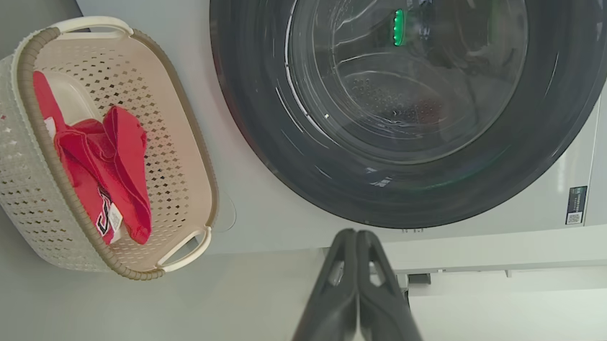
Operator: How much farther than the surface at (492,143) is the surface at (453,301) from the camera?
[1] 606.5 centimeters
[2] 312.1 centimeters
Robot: 2
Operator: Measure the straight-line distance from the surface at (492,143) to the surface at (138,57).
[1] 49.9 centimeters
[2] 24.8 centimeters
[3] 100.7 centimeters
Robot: 1
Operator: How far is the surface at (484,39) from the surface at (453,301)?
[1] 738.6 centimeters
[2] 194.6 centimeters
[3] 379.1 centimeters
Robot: 3
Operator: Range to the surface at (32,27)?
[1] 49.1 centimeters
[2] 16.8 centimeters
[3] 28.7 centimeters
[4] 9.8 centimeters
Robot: 1
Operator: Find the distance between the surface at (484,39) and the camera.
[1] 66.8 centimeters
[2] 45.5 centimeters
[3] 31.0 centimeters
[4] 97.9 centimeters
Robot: 2
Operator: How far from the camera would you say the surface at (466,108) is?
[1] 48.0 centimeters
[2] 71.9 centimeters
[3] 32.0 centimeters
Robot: 1
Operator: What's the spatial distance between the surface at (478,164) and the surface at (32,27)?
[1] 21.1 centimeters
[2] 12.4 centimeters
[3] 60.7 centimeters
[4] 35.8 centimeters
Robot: 3
